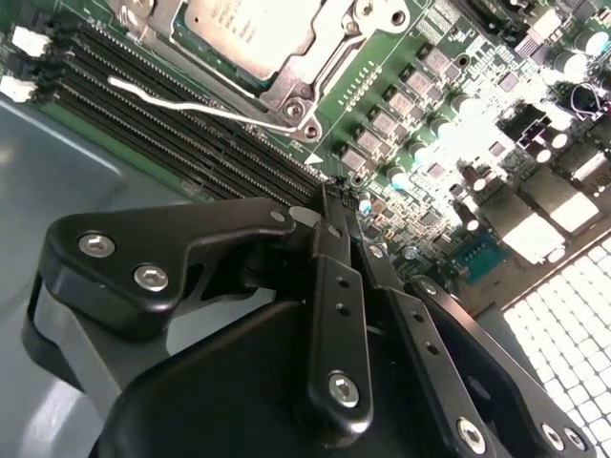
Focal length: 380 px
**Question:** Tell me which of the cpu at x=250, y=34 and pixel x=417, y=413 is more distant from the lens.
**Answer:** cpu at x=250, y=34

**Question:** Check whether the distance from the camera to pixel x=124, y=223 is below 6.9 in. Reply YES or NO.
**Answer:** YES

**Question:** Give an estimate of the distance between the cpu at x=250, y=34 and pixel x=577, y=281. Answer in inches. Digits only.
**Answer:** 6.4

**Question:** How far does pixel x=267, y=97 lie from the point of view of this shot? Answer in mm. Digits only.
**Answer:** 154

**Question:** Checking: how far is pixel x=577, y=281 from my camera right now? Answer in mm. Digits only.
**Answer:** 153

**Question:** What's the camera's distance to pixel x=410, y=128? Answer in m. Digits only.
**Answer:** 0.167

